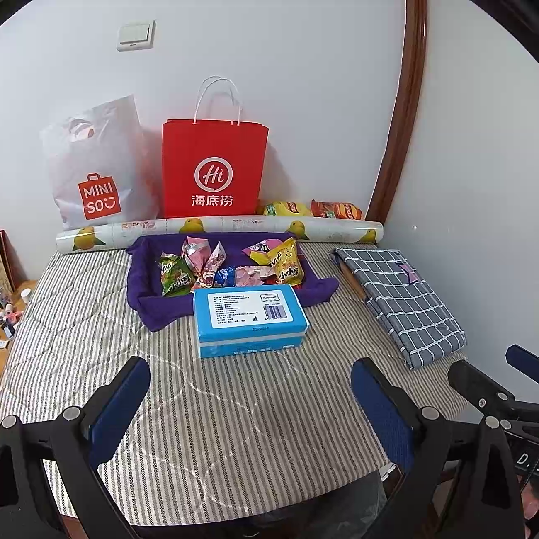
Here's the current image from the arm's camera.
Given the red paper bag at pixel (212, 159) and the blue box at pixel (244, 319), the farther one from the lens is the red paper bag.
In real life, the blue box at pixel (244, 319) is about 15.4 centimetres long.
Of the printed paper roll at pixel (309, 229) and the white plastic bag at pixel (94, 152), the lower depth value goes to the white plastic bag.
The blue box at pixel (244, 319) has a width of 9.8 centimetres.
